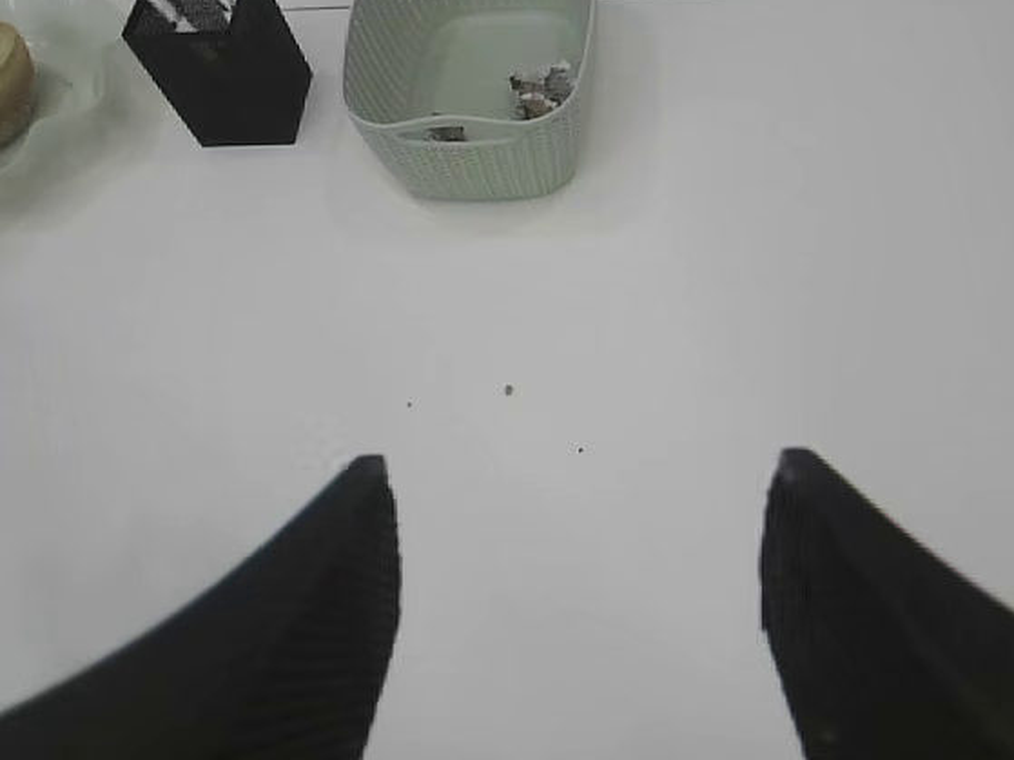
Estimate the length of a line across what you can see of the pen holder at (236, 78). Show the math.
Real size ≈ 9.3 cm
Edges: (159, 84), (284, 22)
Size in pixels = √((284 − 159)² + (84 − 22)²) = 140 px
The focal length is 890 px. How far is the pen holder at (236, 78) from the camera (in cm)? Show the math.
Depth = focal length × real size ÷ size in pixels = 890 × 9.3 ÷ 140 = 59.1 cm
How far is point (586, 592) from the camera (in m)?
0.470
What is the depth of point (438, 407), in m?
0.533
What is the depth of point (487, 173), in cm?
56.4
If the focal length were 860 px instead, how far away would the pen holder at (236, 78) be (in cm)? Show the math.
Depth = focal length × real size ÷ size in pixels = 860 × 9.3 ÷ 140 = 57.1 cm
